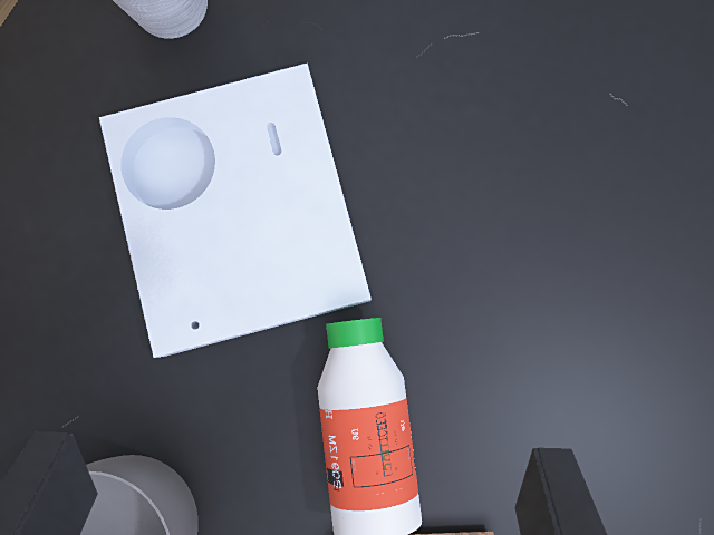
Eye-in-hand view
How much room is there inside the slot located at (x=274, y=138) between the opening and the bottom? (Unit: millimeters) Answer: 5 millimetres.
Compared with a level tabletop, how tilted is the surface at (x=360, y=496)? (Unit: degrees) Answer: 15 deg.
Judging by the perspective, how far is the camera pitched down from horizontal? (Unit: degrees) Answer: 84 deg.
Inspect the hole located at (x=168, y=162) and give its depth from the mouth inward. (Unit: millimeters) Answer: 17 millimetres.
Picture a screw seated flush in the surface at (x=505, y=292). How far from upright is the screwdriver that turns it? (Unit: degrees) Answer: 0 deg.
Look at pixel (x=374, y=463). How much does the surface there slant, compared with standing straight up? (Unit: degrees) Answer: 84 deg.
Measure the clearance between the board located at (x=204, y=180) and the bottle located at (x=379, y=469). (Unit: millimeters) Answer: 7 millimetres.
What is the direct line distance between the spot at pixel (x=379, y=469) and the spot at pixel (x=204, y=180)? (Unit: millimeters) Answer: 193 millimetres.
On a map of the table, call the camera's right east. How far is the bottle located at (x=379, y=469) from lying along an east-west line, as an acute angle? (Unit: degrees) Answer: 83 deg.
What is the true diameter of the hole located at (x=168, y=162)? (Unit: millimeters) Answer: 54 millimetres.
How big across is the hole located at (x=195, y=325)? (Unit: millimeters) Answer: 5 millimetres.
